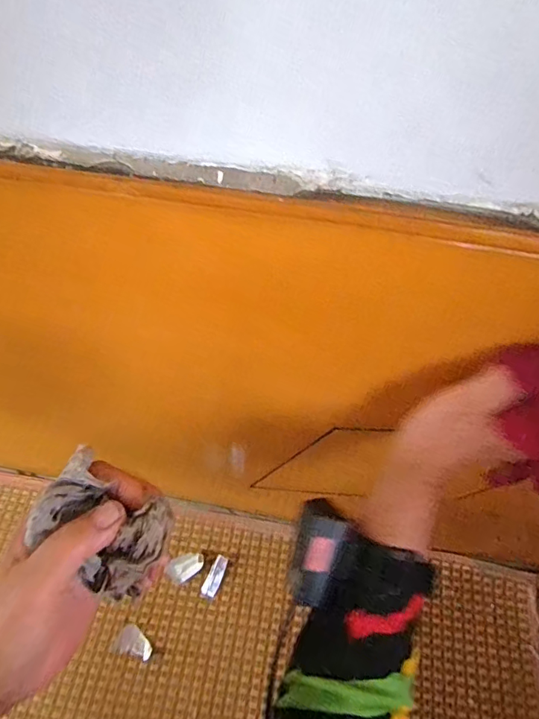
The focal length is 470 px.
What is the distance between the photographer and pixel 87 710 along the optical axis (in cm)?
57.8

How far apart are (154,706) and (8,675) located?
17.58 inches

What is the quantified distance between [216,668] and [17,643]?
1.508ft

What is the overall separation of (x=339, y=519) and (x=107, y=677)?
45.7cm

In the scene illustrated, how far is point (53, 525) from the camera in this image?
0.792ft

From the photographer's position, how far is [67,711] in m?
0.574

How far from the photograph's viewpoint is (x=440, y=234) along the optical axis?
0.219 m

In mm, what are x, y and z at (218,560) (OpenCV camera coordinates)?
(-72, 282, 668)

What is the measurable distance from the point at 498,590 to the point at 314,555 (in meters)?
0.469

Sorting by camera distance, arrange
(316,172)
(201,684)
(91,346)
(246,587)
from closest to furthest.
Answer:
(316,172)
(201,684)
(246,587)
(91,346)

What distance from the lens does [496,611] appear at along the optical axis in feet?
2.116

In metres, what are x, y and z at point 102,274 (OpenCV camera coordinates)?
(-0.330, -0.168, 0.936)

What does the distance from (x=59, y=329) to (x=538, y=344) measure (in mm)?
912

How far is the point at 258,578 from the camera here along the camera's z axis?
0.656 meters

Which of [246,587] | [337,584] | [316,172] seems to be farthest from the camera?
[246,587]

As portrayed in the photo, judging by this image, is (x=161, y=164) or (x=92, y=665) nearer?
(x=161, y=164)

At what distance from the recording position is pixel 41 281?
0.924 m

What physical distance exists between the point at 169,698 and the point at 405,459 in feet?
1.592

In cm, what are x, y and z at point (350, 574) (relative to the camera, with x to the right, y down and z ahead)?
(5.7, 15.2, 33.6)

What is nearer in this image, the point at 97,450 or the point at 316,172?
the point at 316,172

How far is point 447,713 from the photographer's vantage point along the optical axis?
593mm

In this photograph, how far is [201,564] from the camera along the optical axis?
0.665 m
